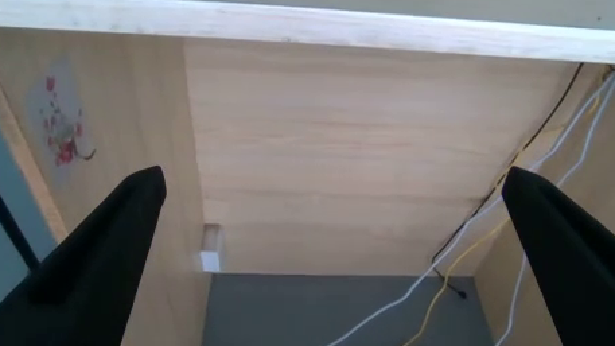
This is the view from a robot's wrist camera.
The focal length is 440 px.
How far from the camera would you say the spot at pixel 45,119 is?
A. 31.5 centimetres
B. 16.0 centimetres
A
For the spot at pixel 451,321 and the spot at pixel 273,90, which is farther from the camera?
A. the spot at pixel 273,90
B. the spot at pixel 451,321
B
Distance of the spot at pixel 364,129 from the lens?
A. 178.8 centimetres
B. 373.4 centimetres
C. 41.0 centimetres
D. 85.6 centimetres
D
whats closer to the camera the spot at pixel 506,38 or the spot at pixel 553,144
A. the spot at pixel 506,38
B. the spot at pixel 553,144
A
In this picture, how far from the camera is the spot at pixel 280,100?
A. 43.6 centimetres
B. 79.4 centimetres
B
